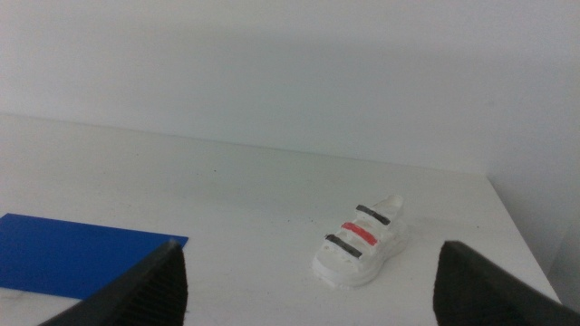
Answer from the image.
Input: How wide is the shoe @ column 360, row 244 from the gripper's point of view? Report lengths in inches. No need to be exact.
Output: 2 in
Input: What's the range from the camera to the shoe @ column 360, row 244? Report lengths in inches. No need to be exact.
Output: 15 in
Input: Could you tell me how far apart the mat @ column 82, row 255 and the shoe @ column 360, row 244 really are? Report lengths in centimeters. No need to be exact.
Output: 26 cm
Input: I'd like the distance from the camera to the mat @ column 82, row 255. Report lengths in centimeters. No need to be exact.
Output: 39 cm
